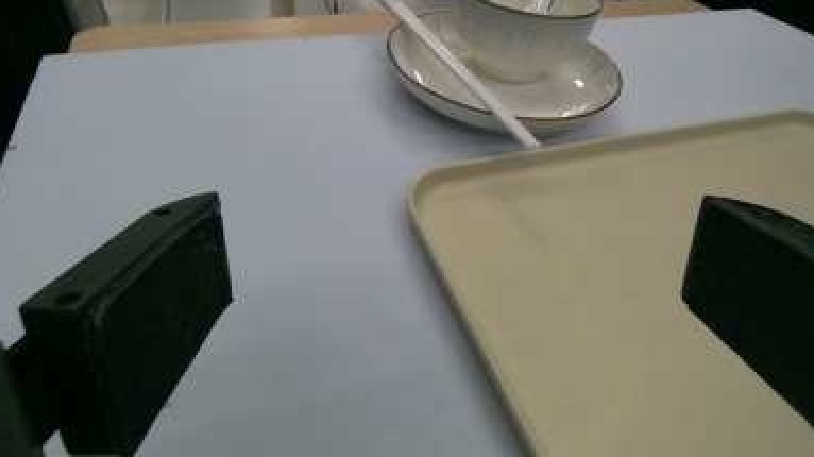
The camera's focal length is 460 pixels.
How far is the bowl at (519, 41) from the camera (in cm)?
34.2
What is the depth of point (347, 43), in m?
0.42
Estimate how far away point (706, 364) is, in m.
0.21
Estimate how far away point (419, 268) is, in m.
0.23
